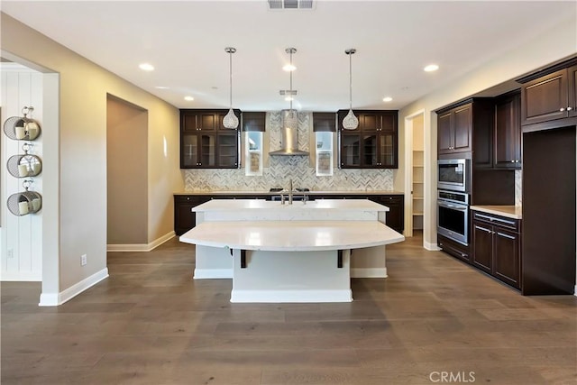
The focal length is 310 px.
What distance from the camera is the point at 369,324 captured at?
2.70 meters

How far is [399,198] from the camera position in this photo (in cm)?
632

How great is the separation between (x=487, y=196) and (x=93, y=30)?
16.2 feet

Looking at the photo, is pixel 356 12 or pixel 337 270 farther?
pixel 337 270

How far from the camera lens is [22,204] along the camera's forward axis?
326 cm

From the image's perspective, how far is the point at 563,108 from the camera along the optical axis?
281 cm

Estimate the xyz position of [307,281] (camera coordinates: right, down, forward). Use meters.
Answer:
(0.20, 0.91, 3.19)

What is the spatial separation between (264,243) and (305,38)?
6.58ft

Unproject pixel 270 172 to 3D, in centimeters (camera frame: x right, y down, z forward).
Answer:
(-41, -44, 699)

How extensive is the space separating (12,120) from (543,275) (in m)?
5.86

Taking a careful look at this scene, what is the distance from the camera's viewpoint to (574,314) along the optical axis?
2.86m

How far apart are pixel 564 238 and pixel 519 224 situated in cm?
44

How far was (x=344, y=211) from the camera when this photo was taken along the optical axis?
3668 mm

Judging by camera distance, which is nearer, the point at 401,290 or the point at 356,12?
the point at 356,12

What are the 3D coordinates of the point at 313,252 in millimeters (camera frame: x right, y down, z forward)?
(251, 612, 3170)

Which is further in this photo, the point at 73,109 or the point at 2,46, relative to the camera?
the point at 73,109

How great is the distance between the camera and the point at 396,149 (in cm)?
666

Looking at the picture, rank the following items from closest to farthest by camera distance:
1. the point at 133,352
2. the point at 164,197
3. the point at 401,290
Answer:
the point at 133,352, the point at 401,290, the point at 164,197

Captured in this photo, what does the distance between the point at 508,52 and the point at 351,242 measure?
2807 mm

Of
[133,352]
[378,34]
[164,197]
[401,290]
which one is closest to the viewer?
[133,352]

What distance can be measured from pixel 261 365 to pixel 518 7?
3.32m

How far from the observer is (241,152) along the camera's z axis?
6.86m

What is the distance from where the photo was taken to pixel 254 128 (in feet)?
22.0
